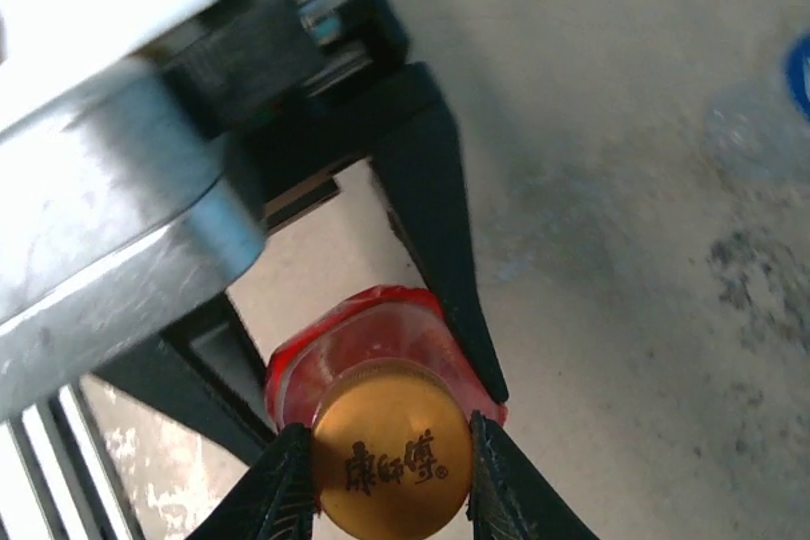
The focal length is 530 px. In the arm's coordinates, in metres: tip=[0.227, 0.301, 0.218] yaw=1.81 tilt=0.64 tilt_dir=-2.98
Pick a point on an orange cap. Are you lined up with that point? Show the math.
Orange cap: pixel (392, 454)
Going straight down, the gripper lands at: (391, 448)
Error right in the image ≈ 0.000 m
Error up in the image ≈ 0.000 m
Image right, in the arm's axes = (cos(yaw), sin(yaw)) = (cos(1.81), sin(1.81)) = (-0.237, 0.972)
Image up, in the arm's axes = (-sin(yaw), cos(yaw)) = (-0.972, -0.237)
Move = error right · image right + error up · image up = 0.000 · (-0.237, 0.972) + 0.000 · (-0.972, -0.237) = (0.000, 0.000) m
Goal = tip + move = (0.227, 0.301) + (0.000, 0.000) = (0.227, 0.301) m
Length of the move = √(0.000² + 0.000²) = 0.000 m
Lined up (within 0.02 m)? 0.000 < 0.02, so yes
